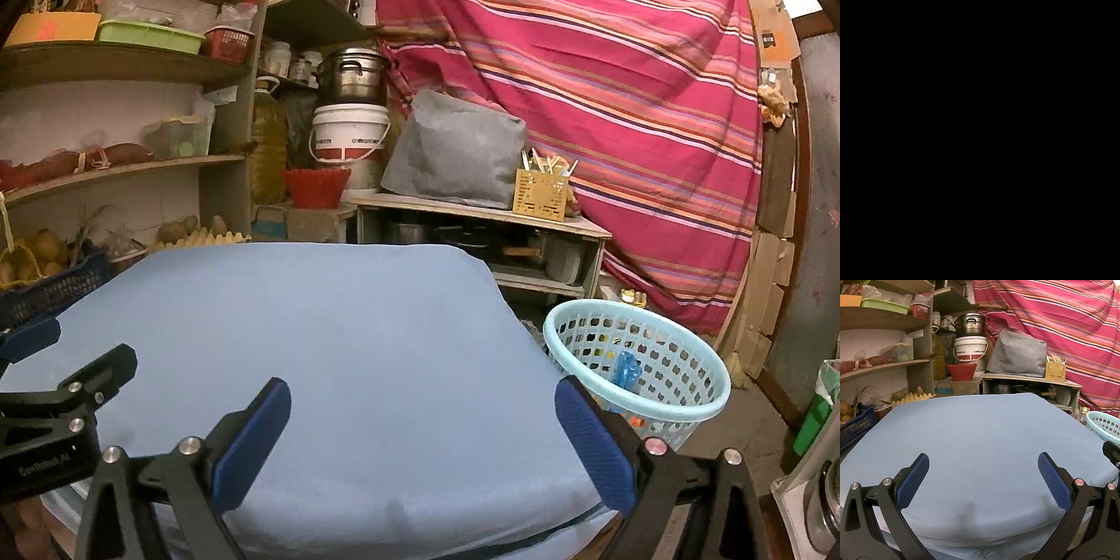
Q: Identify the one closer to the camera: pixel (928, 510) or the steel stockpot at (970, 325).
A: Looks like pixel (928, 510).
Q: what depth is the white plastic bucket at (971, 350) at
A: About 1.03m.
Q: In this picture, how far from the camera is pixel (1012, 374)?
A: The camera is 1.02m from pixel (1012, 374).
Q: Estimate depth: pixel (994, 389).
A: The camera is 1.07m from pixel (994, 389).
